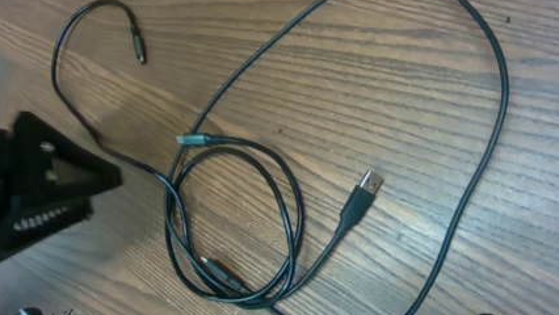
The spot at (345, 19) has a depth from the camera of 33.6 centimeters.
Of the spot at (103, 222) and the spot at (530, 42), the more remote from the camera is the spot at (103, 222).
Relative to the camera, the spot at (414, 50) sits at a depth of 30.8 centimeters.
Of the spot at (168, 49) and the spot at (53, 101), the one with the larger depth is the spot at (53, 101).
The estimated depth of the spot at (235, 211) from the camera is 34.6 centimeters.
